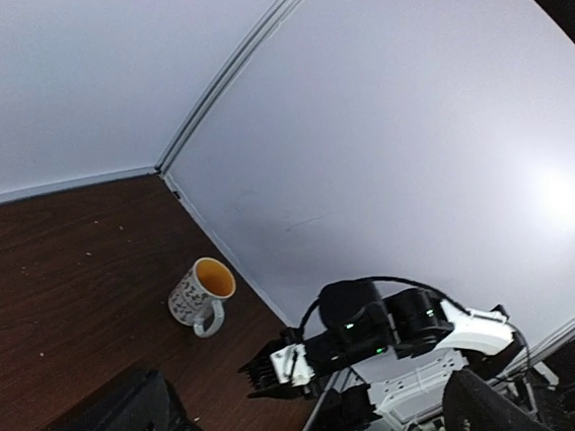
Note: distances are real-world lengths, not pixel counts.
(1) Next, the distance between pixel (474, 189) and pixel (456, 422). A rough figure will do.
Solution: Around 670 mm.
(2) Which is further into the scene, pixel (474, 189) or pixel (312, 239)?
Solution: The more distant is pixel (312, 239).
(3) Depth reading at pixel (167, 161)? A rough figure will do.
Solution: The camera is 909 mm from pixel (167, 161).
(4) I need to know if pixel (376, 205) is closer than 2000 mm to the camera.
Solution: Yes
(5) What is the depth value of pixel (224, 429)? A rough figure will do.
Solution: 518 mm or so.
(6) I need the actual distance from pixel (376, 205) to pixel (167, 161), not the on-screen one. A rough figure will do.
Solution: My estimate is 574 mm.
